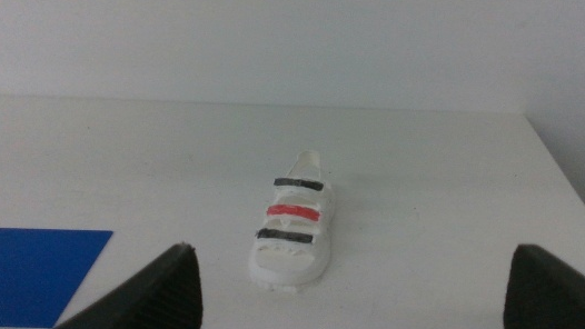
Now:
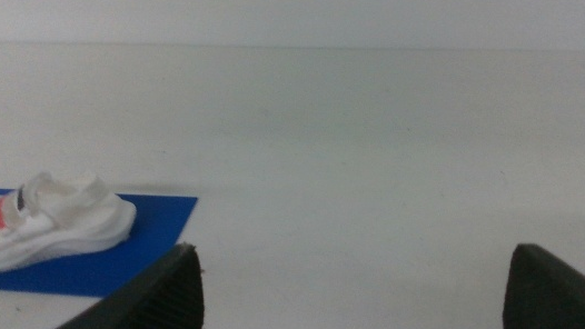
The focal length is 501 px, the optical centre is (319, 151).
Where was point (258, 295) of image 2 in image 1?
hidden
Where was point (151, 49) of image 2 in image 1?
[78, 102]
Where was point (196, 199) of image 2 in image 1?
[111, 233]
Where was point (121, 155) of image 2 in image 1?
[36, 194]
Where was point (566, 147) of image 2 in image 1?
[470, 187]
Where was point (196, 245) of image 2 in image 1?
[108, 274]
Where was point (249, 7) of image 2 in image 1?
[180, 64]
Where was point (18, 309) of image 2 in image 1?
out of view
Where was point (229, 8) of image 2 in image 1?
[160, 64]
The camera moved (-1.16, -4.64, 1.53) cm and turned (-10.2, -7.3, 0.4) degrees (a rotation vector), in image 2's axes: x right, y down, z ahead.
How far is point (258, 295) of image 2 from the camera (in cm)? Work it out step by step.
Match in image 1: hidden, so can't triangulate
Depth ≈ 33.1 cm
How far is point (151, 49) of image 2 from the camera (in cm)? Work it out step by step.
Match in image 1: (78, 102)
Lens distortion: small
Corrected for the turn = (78, 102) rotated by (10.2, 7.3, -0.4) degrees = (146, 16)
Parallax in y = 16 - 49 = -33 px
Pixels from centre = 16 - 151 = -135 px
Depth = (focal length × move down - pixels from centre × move ahead) / parallax = (501 × (-4.64) - (-135) × 1.53) / (-33) = (-2324.64 - (-206.55)) / (-33) = -2118.09 / (-33) = 64.2 cm
